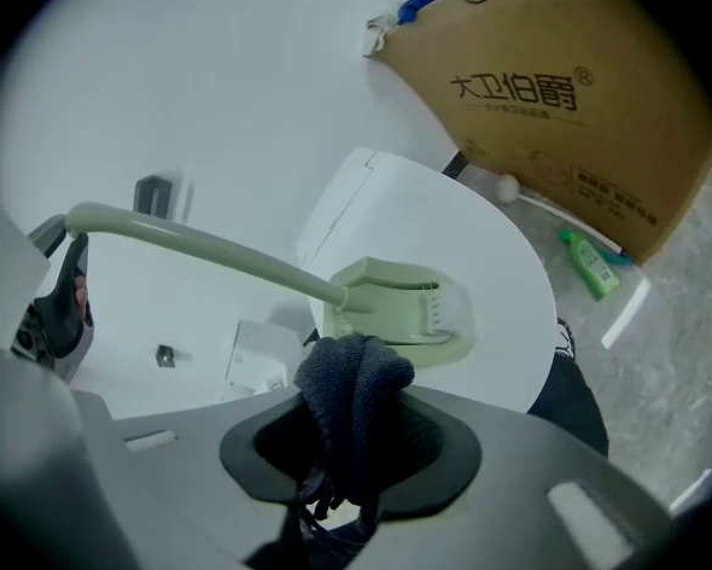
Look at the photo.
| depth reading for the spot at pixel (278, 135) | 18.9 in |
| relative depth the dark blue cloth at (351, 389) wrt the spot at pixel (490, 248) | -3.8 in |
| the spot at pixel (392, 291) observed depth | 6.5 in |
